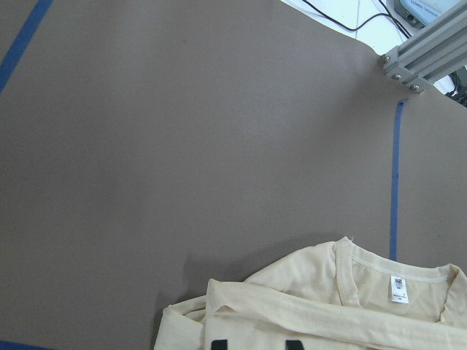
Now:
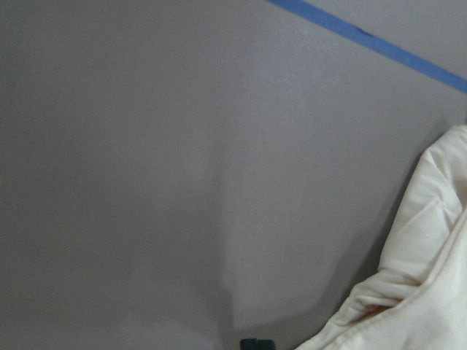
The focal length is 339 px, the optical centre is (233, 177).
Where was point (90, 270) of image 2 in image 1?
out of view
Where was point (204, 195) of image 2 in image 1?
out of view
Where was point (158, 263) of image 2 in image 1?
out of view
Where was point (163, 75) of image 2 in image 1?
out of view
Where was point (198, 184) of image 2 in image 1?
out of view
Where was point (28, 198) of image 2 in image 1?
out of view
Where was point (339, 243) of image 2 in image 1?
out of view
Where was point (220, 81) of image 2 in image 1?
out of view
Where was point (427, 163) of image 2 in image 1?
out of view
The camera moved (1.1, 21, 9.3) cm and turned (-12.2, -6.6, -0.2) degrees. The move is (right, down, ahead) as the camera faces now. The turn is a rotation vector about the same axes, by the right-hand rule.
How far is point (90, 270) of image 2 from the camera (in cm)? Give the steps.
Match in image 1: out of view, so can't triangulate
Depth by eye ≈ 15.8 cm
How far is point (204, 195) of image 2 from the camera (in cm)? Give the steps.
Match in image 1: out of view, so can't triangulate
Depth by eye ≈ 17.6 cm
